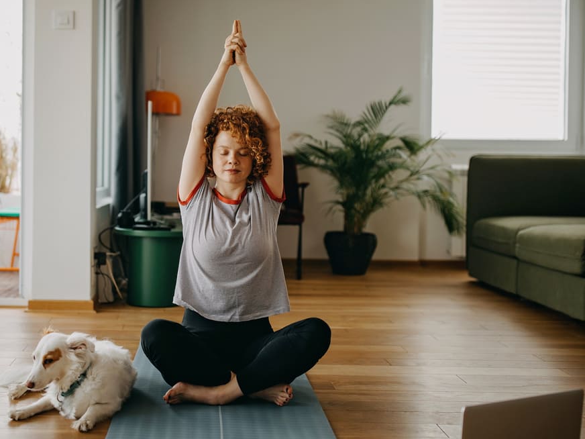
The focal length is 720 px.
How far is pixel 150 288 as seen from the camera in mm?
3726

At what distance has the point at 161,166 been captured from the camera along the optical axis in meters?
5.62

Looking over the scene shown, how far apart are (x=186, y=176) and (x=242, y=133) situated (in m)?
0.22

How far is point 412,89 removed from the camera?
575 centimetres

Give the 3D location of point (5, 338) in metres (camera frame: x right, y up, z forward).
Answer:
(-1.18, -0.49, 2.89)

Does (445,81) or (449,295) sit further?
(445,81)

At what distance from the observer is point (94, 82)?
3.65 meters

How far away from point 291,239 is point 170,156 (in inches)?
45.6

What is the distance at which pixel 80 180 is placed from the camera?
11.6 feet

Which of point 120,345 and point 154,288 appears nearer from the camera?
point 120,345

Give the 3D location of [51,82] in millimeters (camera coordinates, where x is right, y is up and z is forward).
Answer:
(-1189, 679, 3510)

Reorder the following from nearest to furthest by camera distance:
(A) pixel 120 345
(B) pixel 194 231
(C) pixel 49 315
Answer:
(B) pixel 194 231 → (A) pixel 120 345 → (C) pixel 49 315

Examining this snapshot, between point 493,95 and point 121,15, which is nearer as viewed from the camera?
point 121,15

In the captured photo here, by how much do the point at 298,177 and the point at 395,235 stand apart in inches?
35.6

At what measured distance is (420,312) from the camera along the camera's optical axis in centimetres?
377

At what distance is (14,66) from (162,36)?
113cm

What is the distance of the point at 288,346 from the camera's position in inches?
78.7

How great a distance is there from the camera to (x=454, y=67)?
5845 mm

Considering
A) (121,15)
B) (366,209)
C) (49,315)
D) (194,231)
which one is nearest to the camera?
(194,231)

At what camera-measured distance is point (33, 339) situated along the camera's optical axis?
288cm

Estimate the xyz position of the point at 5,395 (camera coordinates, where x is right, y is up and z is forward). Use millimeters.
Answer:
(-873, -535, 2126)

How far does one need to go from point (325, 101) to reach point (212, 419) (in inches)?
160

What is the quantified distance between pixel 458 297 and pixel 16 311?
249 centimetres
